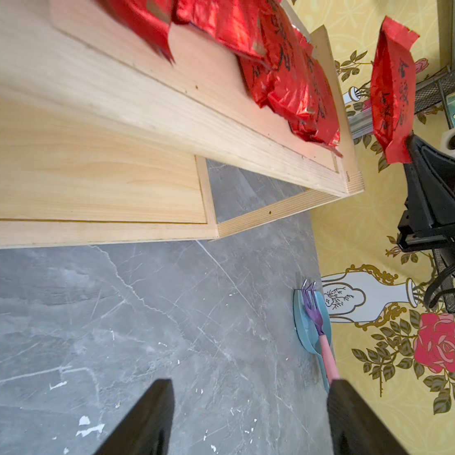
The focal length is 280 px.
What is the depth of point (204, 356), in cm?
36.5
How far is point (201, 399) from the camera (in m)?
0.35
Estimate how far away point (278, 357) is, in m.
0.50
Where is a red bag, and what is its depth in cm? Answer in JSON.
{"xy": [393, 81], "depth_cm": 21.5}
